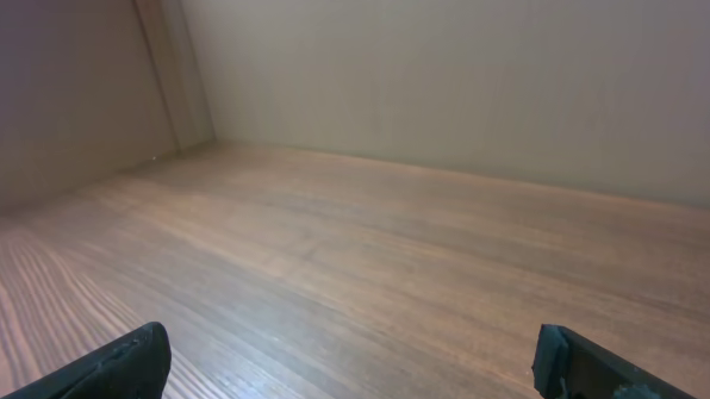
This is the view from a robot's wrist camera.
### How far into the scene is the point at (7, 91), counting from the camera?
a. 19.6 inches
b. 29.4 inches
b

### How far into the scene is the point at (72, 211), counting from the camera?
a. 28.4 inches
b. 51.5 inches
a

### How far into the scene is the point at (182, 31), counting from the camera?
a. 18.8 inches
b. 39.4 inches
b

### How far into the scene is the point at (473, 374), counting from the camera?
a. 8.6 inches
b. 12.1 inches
b

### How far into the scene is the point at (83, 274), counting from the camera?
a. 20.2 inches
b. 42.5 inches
a

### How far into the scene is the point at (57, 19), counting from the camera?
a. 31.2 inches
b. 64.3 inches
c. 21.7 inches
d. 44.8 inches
a

